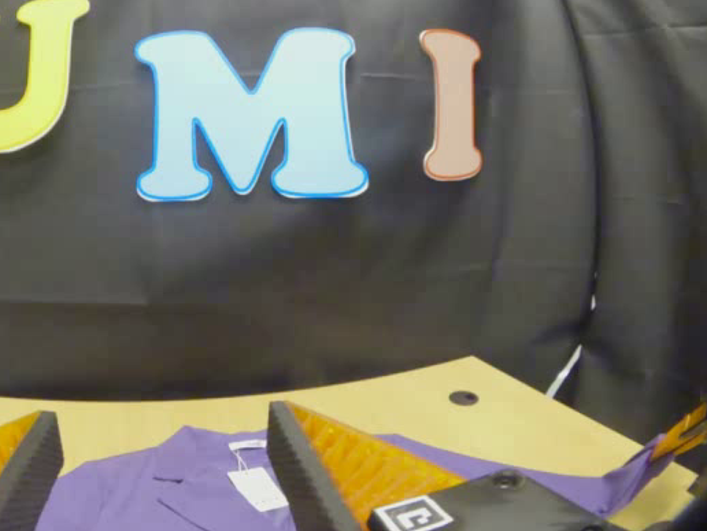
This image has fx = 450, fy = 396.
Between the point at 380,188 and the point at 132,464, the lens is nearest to the point at 132,464.
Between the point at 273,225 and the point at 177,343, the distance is 280 mm.
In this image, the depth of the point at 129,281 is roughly 632 mm.
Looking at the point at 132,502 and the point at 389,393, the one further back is the point at 389,393.
